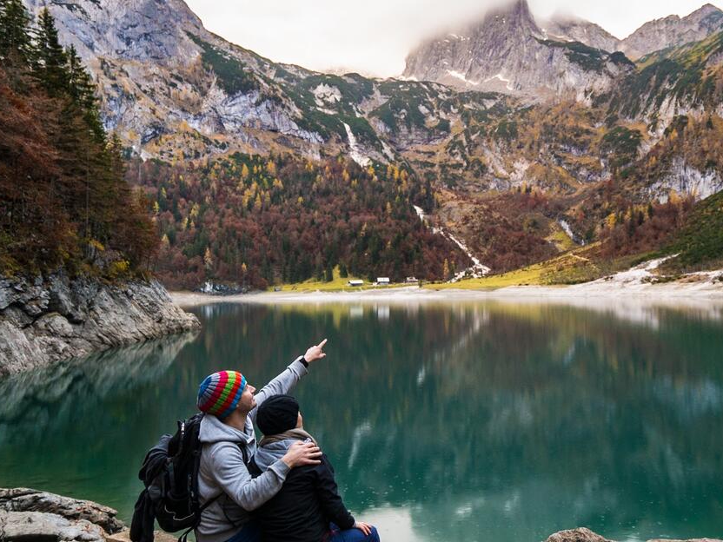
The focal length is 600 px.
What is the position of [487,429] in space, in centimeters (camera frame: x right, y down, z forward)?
(382, 468, 1731)

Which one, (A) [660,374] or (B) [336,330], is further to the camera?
(B) [336,330]

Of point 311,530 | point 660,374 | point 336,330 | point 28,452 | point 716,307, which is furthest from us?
point 716,307

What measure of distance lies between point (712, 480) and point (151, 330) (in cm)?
4005

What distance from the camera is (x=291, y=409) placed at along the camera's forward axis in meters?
4.68

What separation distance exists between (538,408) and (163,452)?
1638 centimetres

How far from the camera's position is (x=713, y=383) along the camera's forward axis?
67.0 feet

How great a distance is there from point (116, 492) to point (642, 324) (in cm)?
4128

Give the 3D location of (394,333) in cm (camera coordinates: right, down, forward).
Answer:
(302, 487, 4662)

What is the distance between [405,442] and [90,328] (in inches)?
1057

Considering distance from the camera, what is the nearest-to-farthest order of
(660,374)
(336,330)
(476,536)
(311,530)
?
(311,530) → (476,536) → (660,374) → (336,330)

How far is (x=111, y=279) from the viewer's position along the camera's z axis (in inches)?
1721

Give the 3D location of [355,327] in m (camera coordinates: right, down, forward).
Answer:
(0.06, 4.91, 52.58)

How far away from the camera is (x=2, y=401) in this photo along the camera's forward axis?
22719 mm

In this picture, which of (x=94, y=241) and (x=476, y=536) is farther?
(x=94, y=241)

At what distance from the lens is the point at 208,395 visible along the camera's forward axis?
15.4 feet

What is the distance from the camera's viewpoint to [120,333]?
40.9m

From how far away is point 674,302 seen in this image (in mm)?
71576

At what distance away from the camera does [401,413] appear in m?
20.0

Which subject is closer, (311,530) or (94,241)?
(311,530)

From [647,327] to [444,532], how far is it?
36.5 metres

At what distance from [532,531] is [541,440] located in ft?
19.3

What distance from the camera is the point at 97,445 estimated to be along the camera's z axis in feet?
56.6
